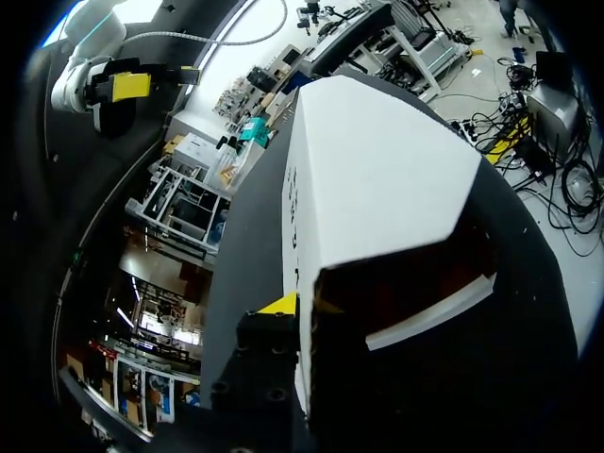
Q: Of the two, pixel (358, 71) and pixel (207, 154), which is closest to the camera? Tell me briefly.
A: It's pixel (358, 71).
Q: How far does the camera sit from pixel (170, 141)? Measure in m. Tell me briefly.
A: 3.82 m or so.
Q: So how much further back is pixel (159, 308) than pixel (178, 164), then? Measure in m. Tell me briefly.
A: Pixel (159, 308) sits 0.60 m further back.
Q: How much distance separates the camera from pixel (205, 254)? Measure in m. Tell me briefly.
A: Estimated at 2.80 m.
Q: Based on this photo, what's the distance between pixel (423, 99) and pixel (358, 71)? Measure in m. Tell me briefly.
A: Looks like 1.22 m.
Q: What's the distance to pixel (423, 99) from the camera position? Measure in m. Tell me briefly.
A: The depth is 1.08 m.
